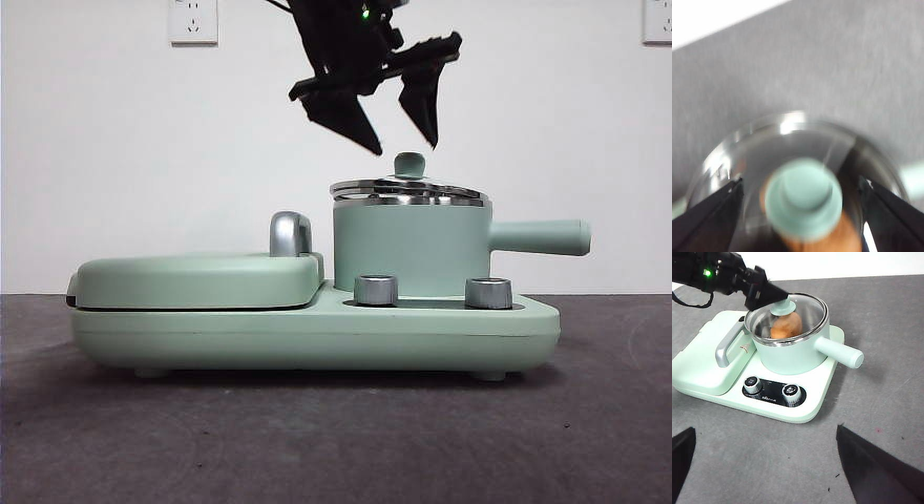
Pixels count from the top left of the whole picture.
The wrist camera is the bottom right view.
<question>How far am I from the potato at pixel [786, 327], measured at the fingertips?</question>
<answer>14 inches, roughly.</answer>
<question>Should the hand be moved left or right to match up with the lidded steamer at pixel [794, 352]?</question>
<answer>The lidded steamer at pixel [794, 352]? right.</answer>
<question>Along the direction of approach, how far does the lidded steamer at pixel [794, 352] lie ahead of the tips?</question>
<answer>I'd say 12 inches.</answer>
